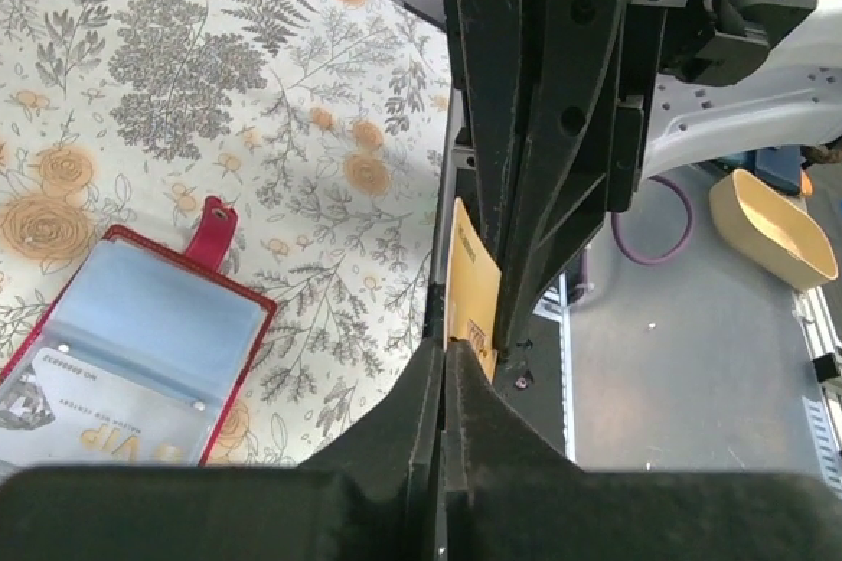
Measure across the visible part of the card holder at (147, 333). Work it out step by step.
True size: about 10.4 cm
Edges: (36, 325), (206, 454)
Size in pixels = sqrt((206 - 36)^2 + (454 - 325)^2) = 213 px
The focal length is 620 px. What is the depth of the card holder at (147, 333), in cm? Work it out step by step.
Depth = focal length * true size / size in pixels = 620 * 10.4 / 213 = 30.3 cm
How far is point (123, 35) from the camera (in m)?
0.422
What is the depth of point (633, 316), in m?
0.581
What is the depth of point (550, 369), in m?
0.483
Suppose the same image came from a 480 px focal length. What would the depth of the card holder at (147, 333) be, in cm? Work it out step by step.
Depth = focal length * true size / size in pixels = 480 * 10.4 / 213 = 23.4 cm
